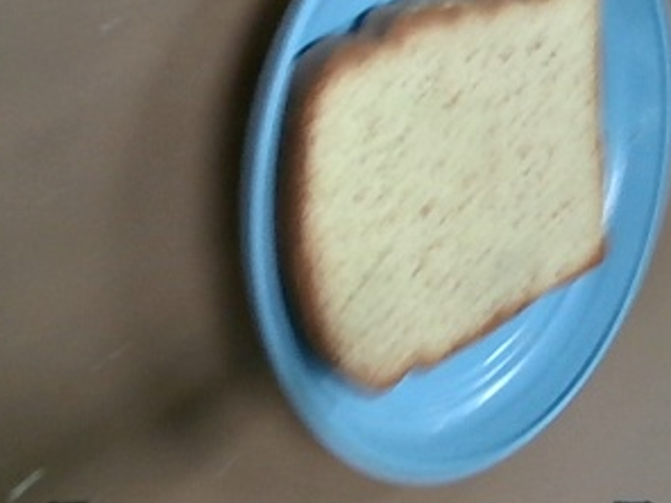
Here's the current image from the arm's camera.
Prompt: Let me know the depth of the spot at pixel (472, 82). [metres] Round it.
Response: 0.26 m

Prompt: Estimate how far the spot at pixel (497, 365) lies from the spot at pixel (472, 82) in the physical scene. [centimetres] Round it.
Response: 11 cm

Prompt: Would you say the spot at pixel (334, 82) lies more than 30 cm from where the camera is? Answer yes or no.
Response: no

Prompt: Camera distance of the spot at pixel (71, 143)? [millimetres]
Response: 207 mm

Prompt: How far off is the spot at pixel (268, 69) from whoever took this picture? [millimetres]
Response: 213 mm

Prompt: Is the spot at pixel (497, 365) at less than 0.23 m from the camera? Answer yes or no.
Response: no

